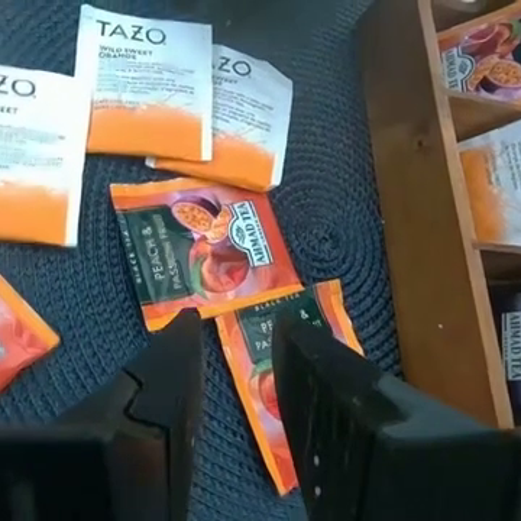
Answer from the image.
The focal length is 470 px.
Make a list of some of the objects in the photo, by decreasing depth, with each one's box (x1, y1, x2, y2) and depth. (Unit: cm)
white orange tea packet: [146, 45, 292, 191]; 23.6 cm
white orange tea packet: [75, 4, 213, 161]; 22.4 cm
orange tea packet: [110, 179, 302, 331]; 20.8 cm
orange tea packet: [216, 279, 363, 495]; 20.2 cm

